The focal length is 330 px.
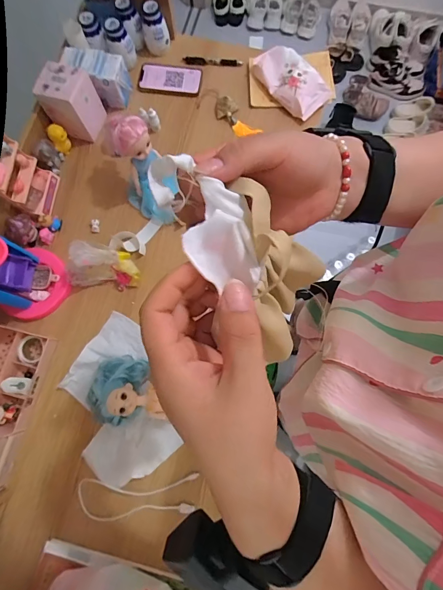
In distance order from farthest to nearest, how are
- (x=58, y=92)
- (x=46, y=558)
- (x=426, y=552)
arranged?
(x=58, y=92) → (x=46, y=558) → (x=426, y=552)

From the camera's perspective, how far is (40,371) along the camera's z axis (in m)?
0.633

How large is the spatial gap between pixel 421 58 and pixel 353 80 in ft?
1.285

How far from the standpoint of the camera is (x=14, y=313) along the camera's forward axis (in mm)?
658

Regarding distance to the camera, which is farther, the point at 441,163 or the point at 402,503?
the point at 441,163

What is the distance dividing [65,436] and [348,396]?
0.596m

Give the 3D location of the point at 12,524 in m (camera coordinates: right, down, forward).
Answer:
(-0.377, 0.415, 0.593)

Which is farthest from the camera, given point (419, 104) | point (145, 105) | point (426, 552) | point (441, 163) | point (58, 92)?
point (419, 104)

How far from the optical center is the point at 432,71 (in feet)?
5.404

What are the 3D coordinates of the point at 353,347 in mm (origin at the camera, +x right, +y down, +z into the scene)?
(110, 44, 275)

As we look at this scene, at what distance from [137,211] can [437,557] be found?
0.711 m

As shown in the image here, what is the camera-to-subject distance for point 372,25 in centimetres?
166.7

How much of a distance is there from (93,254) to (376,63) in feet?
6.057

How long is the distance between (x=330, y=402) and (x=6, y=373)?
644 millimetres

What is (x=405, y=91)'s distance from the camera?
1649mm

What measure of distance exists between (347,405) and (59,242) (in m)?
0.679

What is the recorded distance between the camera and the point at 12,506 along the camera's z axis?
0.600 m

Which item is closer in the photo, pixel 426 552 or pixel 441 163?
pixel 426 552

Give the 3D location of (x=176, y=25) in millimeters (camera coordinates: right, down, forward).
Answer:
(-274, -1633, 1990)

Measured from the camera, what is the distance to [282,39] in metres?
1.841

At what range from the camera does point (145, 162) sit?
650mm

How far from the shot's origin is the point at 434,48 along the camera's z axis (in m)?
1.669

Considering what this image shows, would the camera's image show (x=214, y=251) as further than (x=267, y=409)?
Yes
